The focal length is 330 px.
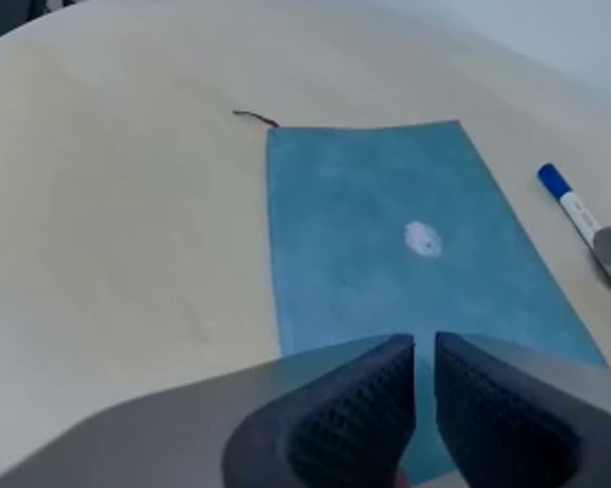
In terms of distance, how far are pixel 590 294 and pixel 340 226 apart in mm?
172

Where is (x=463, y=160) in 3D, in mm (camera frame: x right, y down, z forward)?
(121, -64, 232)

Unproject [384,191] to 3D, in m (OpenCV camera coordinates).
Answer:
(0.048, -0.032, 0.202)

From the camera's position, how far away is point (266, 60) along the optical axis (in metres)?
0.322

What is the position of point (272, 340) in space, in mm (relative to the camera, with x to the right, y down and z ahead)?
(-15, 41, 148)

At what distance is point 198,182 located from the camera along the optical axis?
0.202 metres

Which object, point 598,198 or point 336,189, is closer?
point 336,189

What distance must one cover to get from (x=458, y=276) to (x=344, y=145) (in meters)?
0.122

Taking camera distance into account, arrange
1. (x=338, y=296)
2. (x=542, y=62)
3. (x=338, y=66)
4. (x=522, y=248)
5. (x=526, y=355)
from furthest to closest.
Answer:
(x=542, y=62) → (x=338, y=66) → (x=522, y=248) → (x=338, y=296) → (x=526, y=355)

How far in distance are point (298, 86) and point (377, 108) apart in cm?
7.7

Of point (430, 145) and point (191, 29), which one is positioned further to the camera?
point (191, 29)

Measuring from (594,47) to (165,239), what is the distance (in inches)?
32.62

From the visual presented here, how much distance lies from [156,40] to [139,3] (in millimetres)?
166

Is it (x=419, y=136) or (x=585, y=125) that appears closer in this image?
(x=419, y=136)

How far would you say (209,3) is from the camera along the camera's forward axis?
43.3cm

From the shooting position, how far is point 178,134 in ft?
0.752

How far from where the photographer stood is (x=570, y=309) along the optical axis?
0.157 metres

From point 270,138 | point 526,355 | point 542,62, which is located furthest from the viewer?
point 542,62

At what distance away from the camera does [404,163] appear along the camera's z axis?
8.73 inches

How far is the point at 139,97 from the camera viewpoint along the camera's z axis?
25.5cm

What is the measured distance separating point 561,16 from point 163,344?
2.768 ft

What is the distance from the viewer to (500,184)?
232 mm

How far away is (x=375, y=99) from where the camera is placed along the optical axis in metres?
0.295
